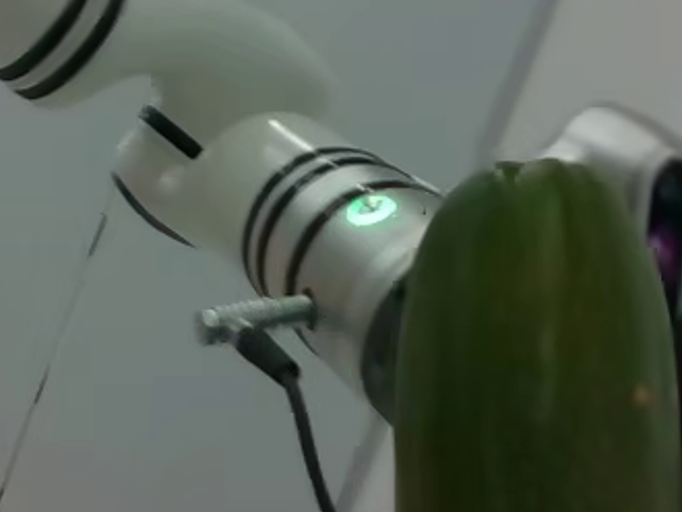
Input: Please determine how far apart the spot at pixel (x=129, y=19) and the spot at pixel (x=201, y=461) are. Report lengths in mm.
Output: 796mm.
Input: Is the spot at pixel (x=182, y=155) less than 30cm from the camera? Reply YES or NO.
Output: NO.
